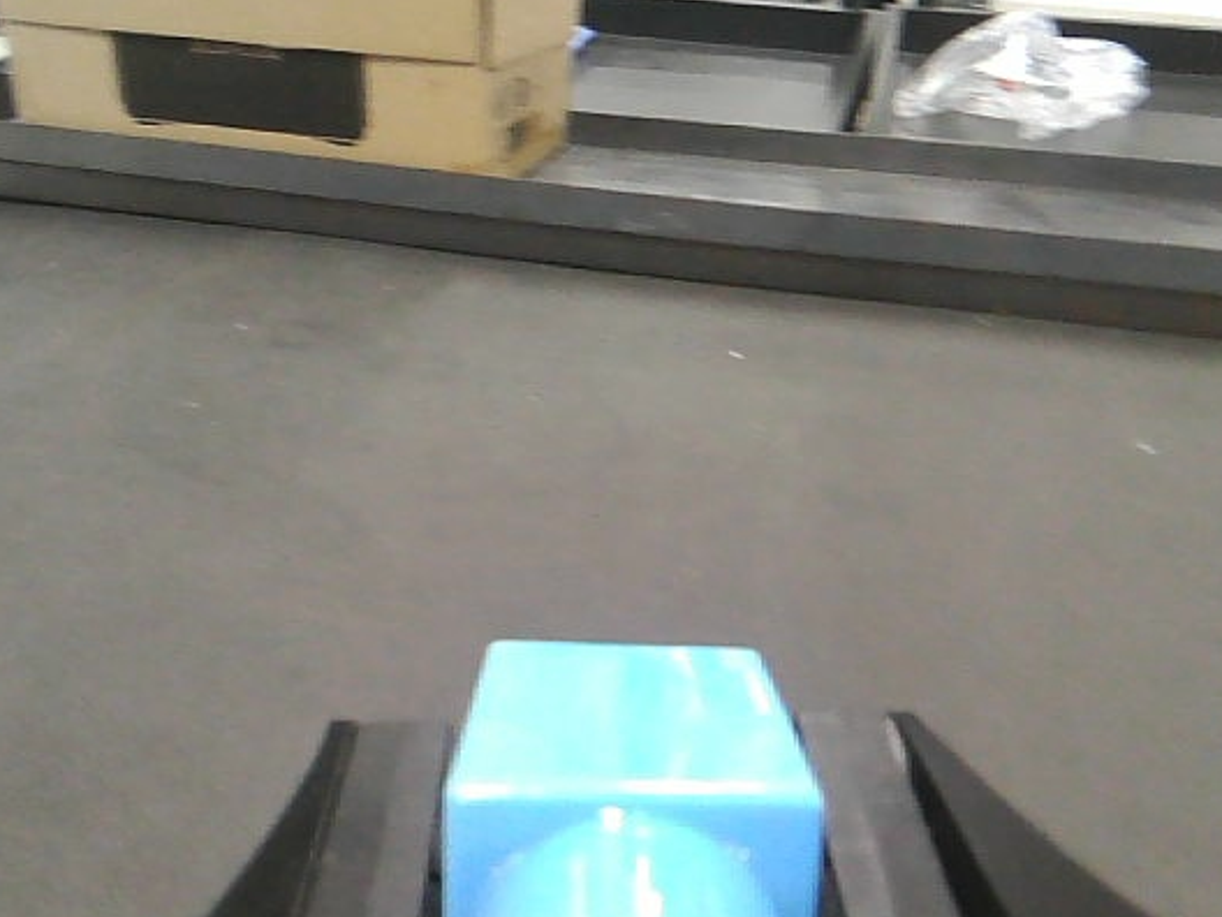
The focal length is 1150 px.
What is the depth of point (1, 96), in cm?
120.8
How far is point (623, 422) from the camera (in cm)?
83.9
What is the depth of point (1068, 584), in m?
0.700
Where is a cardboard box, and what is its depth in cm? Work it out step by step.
Pixel: (383, 112)
Opposite edges: (17, 89), (565, 110)
Span in the image = √((565 − 17)² + (110 − 89)²) = 548 px
True span ≈ 50.6 cm
Distance = focal length × true span / span in the image = 1150 × 50.6 / 548 = 106.2 cm
